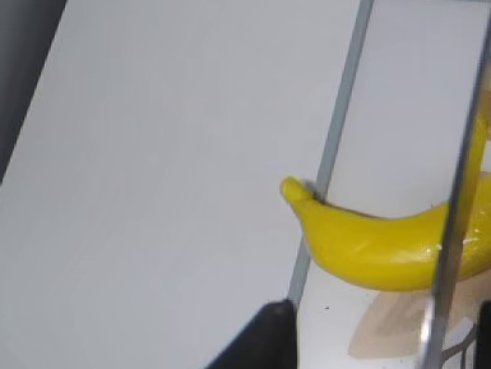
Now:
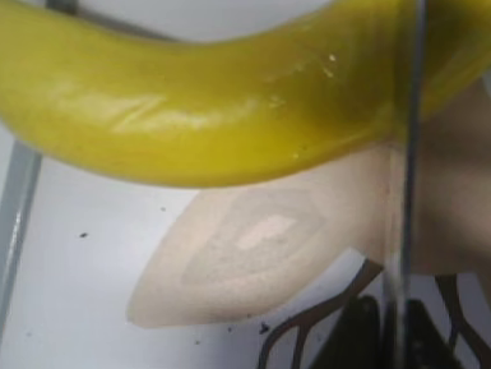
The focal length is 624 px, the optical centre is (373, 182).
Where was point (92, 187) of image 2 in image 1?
[333, 284]
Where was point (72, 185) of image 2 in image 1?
[323, 283]
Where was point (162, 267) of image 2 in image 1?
[366, 326]
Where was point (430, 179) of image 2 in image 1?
out of view
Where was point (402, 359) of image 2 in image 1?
on the gripper
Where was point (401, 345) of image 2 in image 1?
on the gripper
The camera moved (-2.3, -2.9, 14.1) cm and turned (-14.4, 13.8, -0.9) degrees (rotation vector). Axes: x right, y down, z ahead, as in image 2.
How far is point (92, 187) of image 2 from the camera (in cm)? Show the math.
Same point in image 1: (333, 284)
Lens distortion: small
With the camera's turn undone = (333, 284) rotated by (14.4, -13.8, 0.9) degrees = (177, 125)
Shift in x = 177 - 92 = 85 px
Pixels from centre = 177 - 373 = -196 px
Depth = (focal length * move right - pixels from centre * move ahead) / shift = (624 * (-2.3) - (-196) * 14.1) / 85 = (-1435.2 - (-2763.6)) / 85 = 1328.4 / 85 = 15.6 cm
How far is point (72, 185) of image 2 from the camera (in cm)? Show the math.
Same point in image 1: (323, 283)
Lens distortion: small
With the camera's turn undone = (323, 283) rotated by (14.4, -13.8, 0.9) degrees = (166, 123)
Shift in x = 166 - 72 = 94 px
Pixels from centre = 166 - 373 = -207 px
Depth = (focal length * move right - pixels from centre * move ahead) / shift = (624 * (-2.3) - (-207) * 14.1) / 94 = (-1435.2 - (-2918.7)) / 94 = 1483.5 / 94 = 15.8 cm
